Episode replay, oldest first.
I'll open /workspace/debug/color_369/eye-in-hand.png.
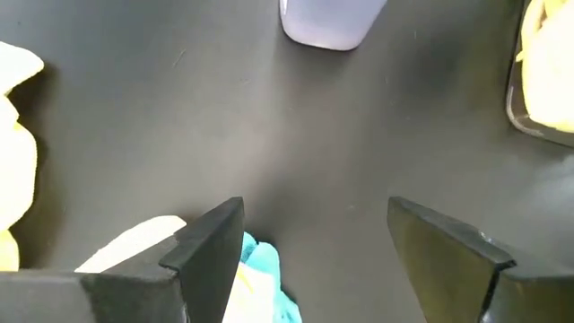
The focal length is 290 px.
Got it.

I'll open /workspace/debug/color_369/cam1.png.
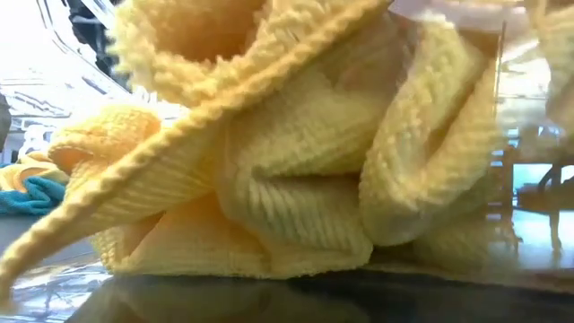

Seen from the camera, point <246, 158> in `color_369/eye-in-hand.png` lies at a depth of 269 mm.
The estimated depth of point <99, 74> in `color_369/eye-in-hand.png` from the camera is 267 mm.
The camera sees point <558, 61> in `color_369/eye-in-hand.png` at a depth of 243 mm.
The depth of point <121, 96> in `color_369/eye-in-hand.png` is 267 mm.
